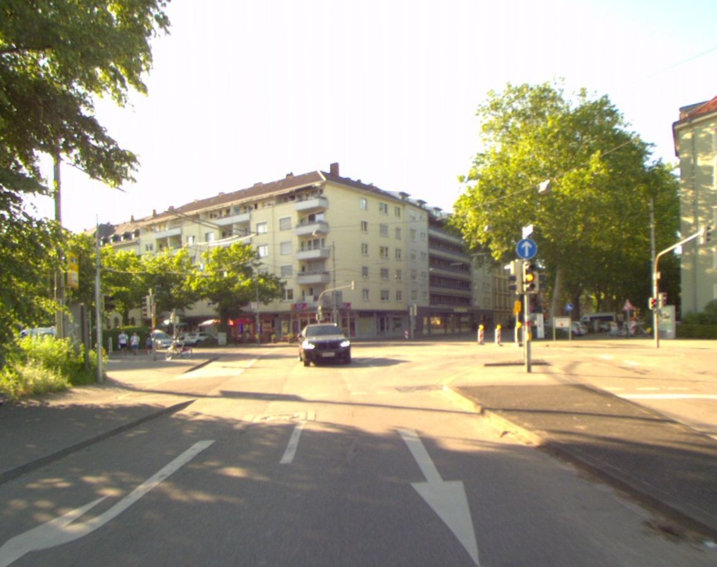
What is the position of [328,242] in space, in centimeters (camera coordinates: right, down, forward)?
(-321, -434, 6461)

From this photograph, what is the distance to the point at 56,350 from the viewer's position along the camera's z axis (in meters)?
19.2

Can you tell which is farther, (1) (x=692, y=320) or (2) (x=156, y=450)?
(1) (x=692, y=320)

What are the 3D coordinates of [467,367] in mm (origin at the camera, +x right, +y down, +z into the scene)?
(2931, 2264, 15229)

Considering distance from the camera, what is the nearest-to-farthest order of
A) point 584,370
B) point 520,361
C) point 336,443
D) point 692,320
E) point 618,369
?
point 336,443 → point 584,370 → point 618,369 → point 520,361 → point 692,320

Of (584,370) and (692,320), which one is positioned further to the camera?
(692,320)

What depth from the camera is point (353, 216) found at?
6573cm

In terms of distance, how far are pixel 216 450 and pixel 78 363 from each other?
13.3 m

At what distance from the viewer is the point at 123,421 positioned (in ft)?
35.6

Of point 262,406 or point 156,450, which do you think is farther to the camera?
point 262,406

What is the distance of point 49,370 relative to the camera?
52.7 feet

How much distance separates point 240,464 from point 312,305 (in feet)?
186

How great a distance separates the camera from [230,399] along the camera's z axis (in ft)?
47.8

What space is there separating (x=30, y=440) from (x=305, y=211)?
58225 millimetres

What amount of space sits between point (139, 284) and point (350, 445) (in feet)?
220

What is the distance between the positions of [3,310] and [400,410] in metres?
11.4

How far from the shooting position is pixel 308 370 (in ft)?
71.9

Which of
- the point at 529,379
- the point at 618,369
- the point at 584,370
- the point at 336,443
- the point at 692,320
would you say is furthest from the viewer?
the point at 692,320

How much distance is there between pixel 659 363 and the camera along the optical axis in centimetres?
1465

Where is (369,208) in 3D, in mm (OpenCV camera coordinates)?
(1548, -9101, 72967)

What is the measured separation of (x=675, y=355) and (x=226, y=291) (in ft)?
153

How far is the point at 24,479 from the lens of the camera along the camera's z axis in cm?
682

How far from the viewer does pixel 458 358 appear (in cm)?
1784
